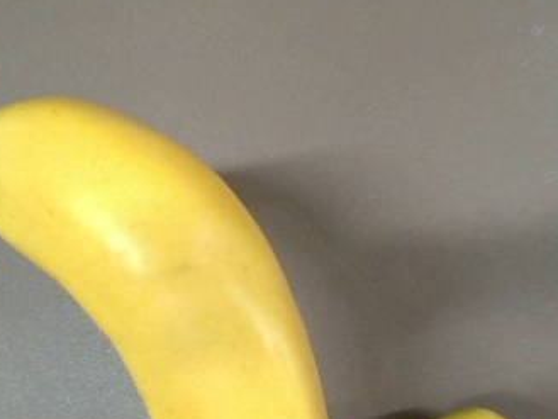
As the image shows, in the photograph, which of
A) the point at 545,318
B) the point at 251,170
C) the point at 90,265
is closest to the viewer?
the point at 90,265

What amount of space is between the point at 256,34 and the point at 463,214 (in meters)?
0.101

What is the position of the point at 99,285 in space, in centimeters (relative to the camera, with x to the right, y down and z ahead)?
(-3.4, 1.5, 12.6)

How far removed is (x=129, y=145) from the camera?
133 millimetres

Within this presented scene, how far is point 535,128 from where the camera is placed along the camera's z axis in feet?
0.765

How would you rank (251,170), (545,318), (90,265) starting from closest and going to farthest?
(90,265) < (545,318) < (251,170)

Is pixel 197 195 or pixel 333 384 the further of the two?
pixel 333 384

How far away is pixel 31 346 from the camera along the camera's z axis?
0.792 feet

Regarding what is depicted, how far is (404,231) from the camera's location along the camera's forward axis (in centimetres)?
23.2

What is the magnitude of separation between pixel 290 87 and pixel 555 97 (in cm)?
9.4

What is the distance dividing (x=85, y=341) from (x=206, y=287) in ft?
0.439

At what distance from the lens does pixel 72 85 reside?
257mm

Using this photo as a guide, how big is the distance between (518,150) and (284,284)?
0.435ft

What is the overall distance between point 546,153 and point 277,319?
0.146 metres

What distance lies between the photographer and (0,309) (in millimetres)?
245

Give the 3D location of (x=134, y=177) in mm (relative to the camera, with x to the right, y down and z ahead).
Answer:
(-27, -6, 128)

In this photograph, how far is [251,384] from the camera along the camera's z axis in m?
0.123

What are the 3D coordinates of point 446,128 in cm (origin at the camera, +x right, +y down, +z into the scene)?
(6.0, -2.9, 23.7)

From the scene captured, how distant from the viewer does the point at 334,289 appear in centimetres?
23.2

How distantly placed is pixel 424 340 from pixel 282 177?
0.253 ft

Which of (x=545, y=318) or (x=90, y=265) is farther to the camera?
(x=545, y=318)

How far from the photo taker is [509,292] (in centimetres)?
22.4
